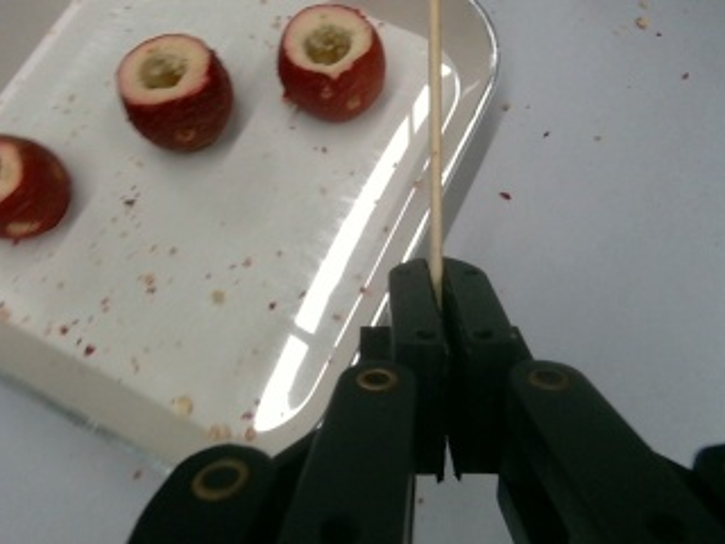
How long would a straight line from the surface at (220, 191) to the surface at (501, 329) be? (in centimetres) Roughly is fine. Number only.
=> 10
camera to the surface at (372, 304) distance pls
(in centimetres) Roughly is fine. Number only.
=> 13
Is it more than 23 cm from the camera to the tray at pixel (374, 216)? Return a boolean.
=> false
Can you tell how far the surface at (200, 429) is from the camera? (in centimetres) Roughly is fine. Number only.
=> 13
what is distance of the surface at (12, 209) to the camera
(in centimetres) Roughly is fine. Number only.
=> 13
